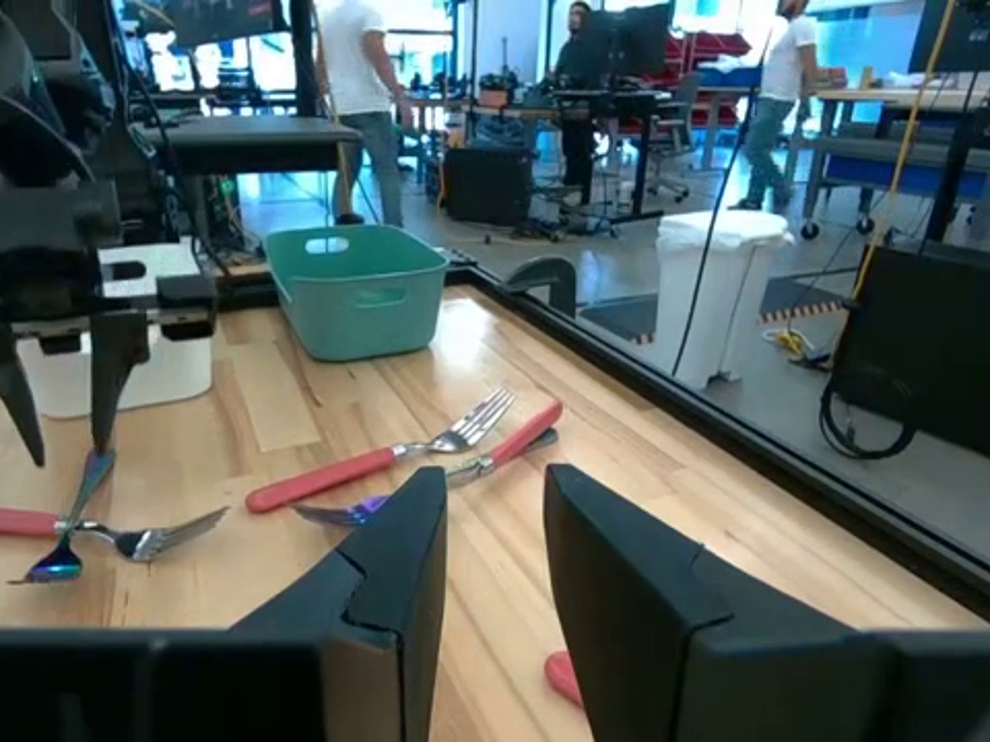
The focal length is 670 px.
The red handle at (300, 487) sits 31 centimetres from the gripper's fingertips.
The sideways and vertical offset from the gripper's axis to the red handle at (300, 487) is 9 centimetres to the left and 15 centimetres down.
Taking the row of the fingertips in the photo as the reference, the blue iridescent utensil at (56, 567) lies below it.
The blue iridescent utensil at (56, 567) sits 31 centimetres from the gripper's fingertips.
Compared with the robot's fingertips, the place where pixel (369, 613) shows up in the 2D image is lower.
